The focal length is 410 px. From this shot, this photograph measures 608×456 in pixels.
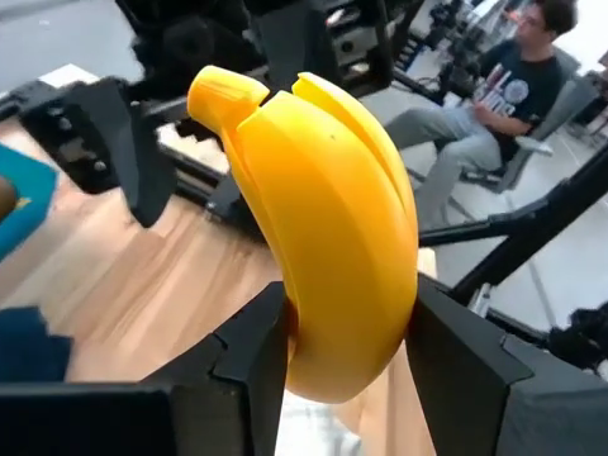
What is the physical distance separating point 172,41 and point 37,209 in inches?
14.54

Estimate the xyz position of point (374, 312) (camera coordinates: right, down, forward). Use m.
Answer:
(0.015, 0.018, 0.088)

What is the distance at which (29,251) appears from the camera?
47.0 centimetres

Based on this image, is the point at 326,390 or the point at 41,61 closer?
the point at 326,390

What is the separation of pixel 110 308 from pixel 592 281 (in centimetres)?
371.4

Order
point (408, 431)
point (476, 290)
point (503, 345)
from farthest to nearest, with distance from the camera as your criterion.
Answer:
point (476, 290)
point (408, 431)
point (503, 345)

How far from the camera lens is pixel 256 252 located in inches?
24.44

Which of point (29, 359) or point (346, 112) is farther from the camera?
point (29, 359)

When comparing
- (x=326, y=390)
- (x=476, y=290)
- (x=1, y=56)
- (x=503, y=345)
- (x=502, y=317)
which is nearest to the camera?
(x=503, y=345)

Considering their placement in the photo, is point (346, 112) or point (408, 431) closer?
point (346, 112)

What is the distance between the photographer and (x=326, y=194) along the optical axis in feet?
0.262

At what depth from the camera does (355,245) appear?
83 millimetres

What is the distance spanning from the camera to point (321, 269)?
0.086 metres

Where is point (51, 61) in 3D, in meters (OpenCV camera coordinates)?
(-1.326, -0.876, 2.184)

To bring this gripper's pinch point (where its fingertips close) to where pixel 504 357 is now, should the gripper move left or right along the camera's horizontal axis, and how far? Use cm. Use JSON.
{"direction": "right", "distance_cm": 1.9}

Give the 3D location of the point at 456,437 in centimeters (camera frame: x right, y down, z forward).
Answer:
(2.8, 3.9, 7.4)

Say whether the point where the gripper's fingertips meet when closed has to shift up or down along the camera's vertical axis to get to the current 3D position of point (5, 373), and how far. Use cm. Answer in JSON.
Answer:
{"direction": "down", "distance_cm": 10.5}

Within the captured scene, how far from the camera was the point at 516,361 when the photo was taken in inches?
2.51

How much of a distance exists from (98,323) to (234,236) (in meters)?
0.235

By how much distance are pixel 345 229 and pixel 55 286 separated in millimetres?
470

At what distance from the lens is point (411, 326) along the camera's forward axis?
0.313 ft

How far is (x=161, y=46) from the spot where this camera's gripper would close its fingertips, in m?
0.155

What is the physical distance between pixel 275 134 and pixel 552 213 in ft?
1.801

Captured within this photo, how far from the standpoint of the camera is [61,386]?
3.6 centimetres

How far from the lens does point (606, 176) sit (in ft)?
1.551

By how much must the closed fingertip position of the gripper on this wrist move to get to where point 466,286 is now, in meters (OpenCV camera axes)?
(0.241, 0.072, 0.522)

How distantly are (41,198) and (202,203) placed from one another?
21.9 centimetres
